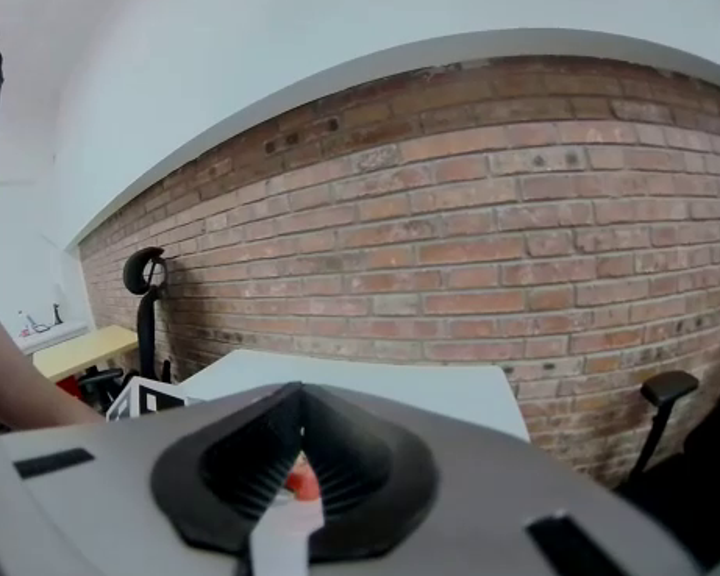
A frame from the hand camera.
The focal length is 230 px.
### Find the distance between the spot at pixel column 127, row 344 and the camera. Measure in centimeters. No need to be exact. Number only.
79

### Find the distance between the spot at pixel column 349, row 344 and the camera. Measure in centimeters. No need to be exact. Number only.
62

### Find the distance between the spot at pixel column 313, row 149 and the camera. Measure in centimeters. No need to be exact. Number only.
52

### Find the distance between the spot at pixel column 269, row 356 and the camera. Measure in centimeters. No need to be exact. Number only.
69

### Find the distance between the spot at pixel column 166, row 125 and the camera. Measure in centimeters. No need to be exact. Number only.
47

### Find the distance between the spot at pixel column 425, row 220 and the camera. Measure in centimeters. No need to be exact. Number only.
50

